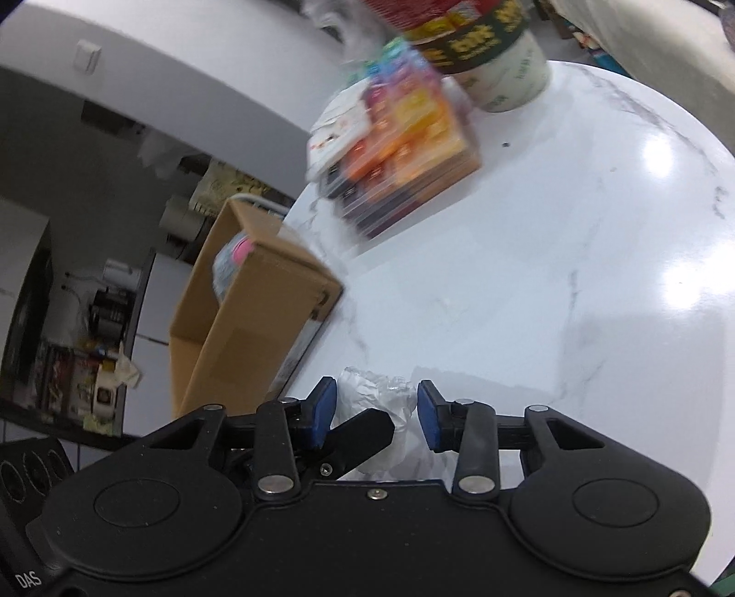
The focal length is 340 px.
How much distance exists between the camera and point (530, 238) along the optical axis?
19.7cm

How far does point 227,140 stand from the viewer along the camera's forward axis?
2.788 feet

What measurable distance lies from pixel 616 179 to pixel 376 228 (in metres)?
0.199

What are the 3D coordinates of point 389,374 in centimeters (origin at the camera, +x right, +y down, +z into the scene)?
(0.9, 5.2, 24.6)

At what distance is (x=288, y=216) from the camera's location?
466mm

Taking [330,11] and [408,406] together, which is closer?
[408,406]

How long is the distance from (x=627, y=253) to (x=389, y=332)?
6.89 inches

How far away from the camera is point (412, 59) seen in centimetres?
25.6

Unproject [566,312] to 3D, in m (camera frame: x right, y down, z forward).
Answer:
(0.104, 0.005, 0.169)

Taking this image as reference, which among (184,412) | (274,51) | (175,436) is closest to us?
(175,436)

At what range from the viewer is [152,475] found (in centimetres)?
5.0

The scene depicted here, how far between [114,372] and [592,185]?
6.165ft

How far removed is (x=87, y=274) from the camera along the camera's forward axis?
1568mm

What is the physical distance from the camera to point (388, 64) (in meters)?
0.282

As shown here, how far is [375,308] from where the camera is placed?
0.279 meters

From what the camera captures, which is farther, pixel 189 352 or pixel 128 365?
pixel 128 365

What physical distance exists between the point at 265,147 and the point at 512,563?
1.052 meters

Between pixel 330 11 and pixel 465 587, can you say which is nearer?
pixel 465 587

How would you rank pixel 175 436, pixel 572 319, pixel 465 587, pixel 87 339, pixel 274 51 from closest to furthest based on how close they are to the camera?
pixel 465 587, pixel 175 436, pixel 572 319, pixel 274 51, pixel 87 339

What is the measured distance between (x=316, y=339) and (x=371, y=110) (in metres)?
0.215

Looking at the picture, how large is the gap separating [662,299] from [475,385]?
12.0 centimetres

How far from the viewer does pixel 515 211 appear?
211 millimetres

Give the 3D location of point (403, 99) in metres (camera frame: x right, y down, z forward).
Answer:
(0.021, -0.161, 0.238)
